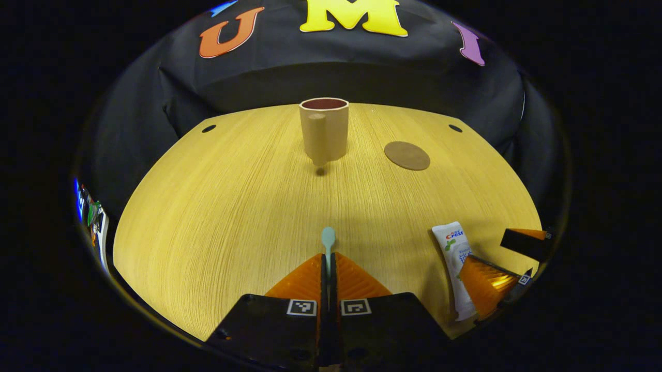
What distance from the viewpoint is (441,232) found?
0.15m

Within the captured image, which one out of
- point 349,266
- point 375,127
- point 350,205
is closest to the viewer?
point 349,266

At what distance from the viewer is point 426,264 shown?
14.1 centimetres

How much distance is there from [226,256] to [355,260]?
0.475 feet

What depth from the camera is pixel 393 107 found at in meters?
0.46

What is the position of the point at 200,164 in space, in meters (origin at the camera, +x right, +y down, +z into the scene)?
(-0.269, -0.061, 0.265)

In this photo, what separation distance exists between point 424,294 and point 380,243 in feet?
0.28

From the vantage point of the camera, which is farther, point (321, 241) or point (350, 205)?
point (350, 205)

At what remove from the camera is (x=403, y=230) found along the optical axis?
0.571 feet

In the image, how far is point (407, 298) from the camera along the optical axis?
6.3cm

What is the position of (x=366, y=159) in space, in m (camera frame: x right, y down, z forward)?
(0.060, -0.056, 0.262)

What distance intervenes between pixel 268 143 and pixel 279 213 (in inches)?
7.35

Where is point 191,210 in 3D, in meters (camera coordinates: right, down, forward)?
(-0.214, 0.035, 0.188)

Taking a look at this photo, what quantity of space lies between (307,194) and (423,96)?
543 mm

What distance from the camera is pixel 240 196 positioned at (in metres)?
0.21

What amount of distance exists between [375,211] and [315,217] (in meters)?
0.07

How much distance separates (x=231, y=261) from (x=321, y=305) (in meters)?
0.13

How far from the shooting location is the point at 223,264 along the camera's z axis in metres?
0.14

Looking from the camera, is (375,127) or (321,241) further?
(375,127)

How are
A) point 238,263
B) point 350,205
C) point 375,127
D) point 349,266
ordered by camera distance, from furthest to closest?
point 375,127 > point 350,205 > point 238,263 > point 349,266

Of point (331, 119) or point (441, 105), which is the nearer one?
point (331, 119)

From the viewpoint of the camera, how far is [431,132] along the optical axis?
34.7cm

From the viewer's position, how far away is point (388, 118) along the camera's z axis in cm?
39.6
